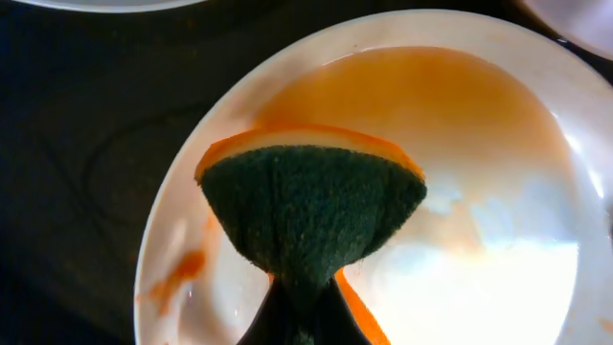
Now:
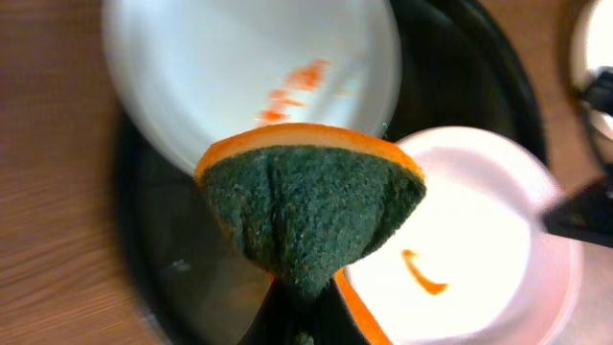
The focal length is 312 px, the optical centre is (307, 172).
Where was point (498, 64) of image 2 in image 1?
out of view
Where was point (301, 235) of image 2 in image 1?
moved
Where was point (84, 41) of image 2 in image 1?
out of view
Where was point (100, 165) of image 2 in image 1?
out of view
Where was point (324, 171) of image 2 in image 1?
moved
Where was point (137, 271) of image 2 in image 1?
out of view
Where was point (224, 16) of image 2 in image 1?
out of view
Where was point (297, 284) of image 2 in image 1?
on the gripper
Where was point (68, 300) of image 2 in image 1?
out of view
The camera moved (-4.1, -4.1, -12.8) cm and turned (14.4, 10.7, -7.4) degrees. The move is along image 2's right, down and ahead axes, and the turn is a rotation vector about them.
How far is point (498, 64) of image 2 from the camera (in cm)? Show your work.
Match in image 1: out of view, so can't triangulate
Estimated depth ≈ 29.6 cm
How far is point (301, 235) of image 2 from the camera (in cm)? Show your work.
Match in image 1: it moved, so can't triangulate
Estimated depth ≈ 7.0 cm
